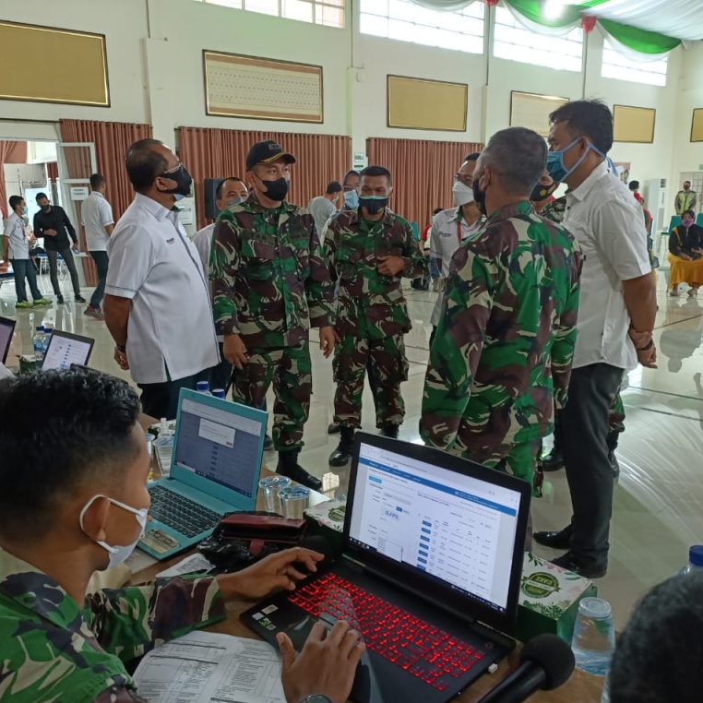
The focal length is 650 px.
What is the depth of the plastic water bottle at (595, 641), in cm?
108.2
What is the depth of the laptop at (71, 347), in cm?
269.1
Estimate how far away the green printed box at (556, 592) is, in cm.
110.9
